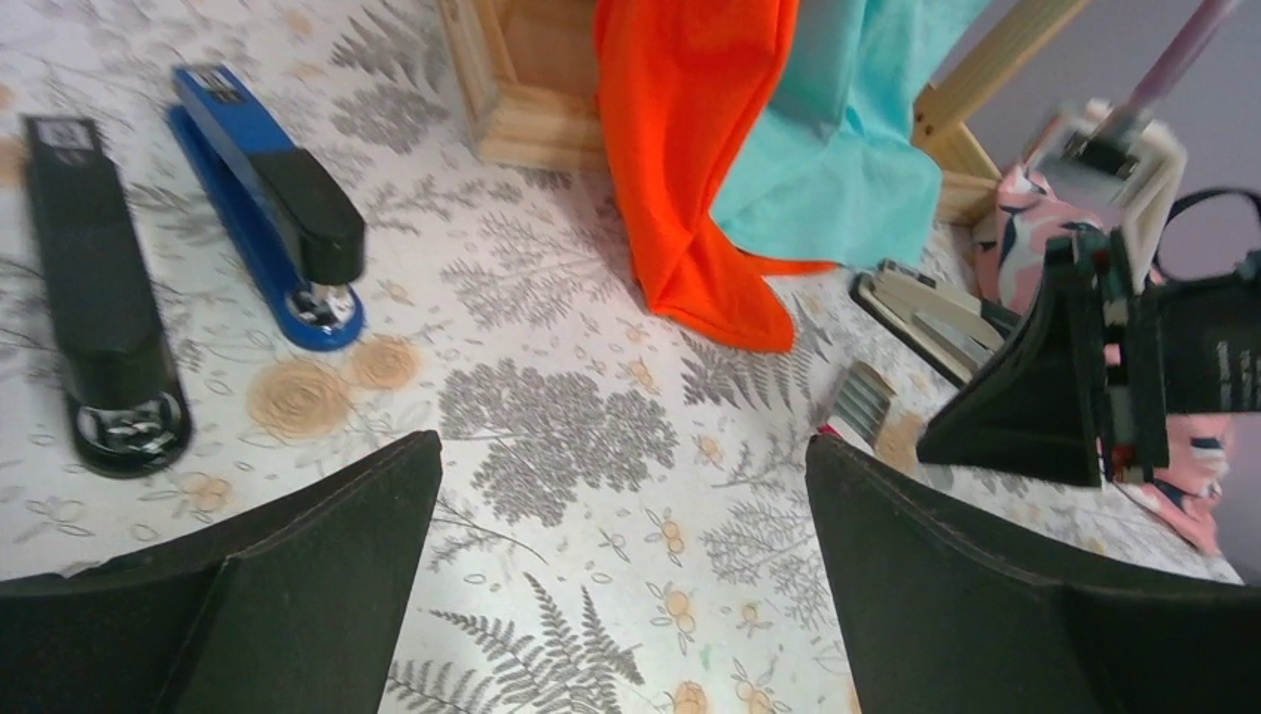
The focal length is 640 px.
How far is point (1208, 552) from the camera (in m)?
0.57
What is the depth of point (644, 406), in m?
0.36
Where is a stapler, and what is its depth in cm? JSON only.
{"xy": [286, 211], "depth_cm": 25.0}
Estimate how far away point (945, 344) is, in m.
0.52
